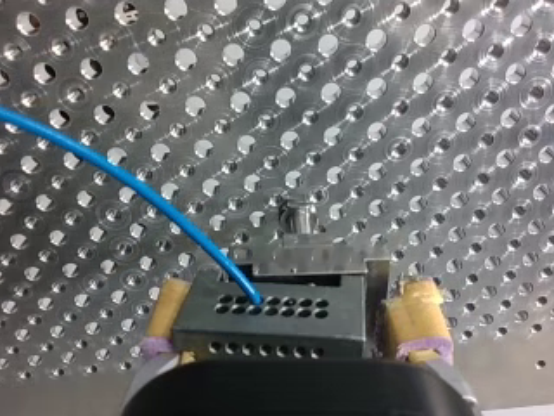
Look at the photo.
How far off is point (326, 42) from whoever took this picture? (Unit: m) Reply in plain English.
From the viewpoint of this photo, point (326, 42) is 0.219m away.
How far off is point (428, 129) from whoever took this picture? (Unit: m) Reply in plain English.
From the viewpoint of this photo, point (428, 129) is 0.237m away.
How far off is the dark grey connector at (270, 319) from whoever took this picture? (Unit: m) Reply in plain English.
From the viewpoint of this photo, the dark grey connector at (270, 319) is 0.109m away.
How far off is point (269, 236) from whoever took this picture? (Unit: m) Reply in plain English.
From the viewpoint of this photo, point (269, 236) is 0.266m away.
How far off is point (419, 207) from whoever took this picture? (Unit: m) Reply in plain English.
From the viewpoint of this photo, point (419, 207) is 0.257m away.
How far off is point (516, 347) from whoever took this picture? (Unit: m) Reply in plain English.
From the viewpoint of this photo, point (516, 347) is 0.302m away.
